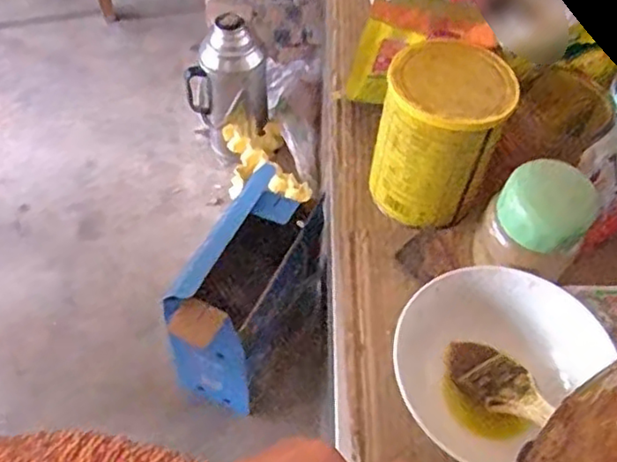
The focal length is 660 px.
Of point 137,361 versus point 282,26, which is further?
point 282,26

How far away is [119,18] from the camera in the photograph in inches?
77.07

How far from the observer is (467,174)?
0.528 meters

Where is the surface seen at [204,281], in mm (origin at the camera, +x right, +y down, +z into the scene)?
(-161, 79, 1023)

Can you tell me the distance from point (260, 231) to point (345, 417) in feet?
2.099

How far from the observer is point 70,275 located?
1381 mm

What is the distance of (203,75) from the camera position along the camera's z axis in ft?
4.761

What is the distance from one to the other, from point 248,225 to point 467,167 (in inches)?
24.07

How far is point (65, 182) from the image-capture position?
150.2 centimetres

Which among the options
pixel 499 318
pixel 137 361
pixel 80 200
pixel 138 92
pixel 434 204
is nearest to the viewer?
pixel 499 318

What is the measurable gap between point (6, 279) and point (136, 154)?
420 mm

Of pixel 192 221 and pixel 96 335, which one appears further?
pixel 192 221

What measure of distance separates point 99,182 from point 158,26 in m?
0.665

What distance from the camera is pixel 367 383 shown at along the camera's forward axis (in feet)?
1.643

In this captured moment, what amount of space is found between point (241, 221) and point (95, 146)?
667 mm

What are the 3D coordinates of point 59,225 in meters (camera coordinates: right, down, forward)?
(-0.543, -0.012, 1.433)

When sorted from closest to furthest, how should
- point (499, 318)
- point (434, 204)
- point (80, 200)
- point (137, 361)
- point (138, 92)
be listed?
point (499, 318) → point (434, 204) → point (137, 361) → point (80, 200) → point (138, 92)

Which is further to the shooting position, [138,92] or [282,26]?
[138,92]

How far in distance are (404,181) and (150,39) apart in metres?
1.528

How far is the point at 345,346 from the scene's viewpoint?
0.521 meters

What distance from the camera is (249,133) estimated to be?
5.040 feet

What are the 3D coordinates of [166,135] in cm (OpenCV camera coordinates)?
(-35.3, -23.7, 163.0)

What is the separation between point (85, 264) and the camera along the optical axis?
140.3 centimetres
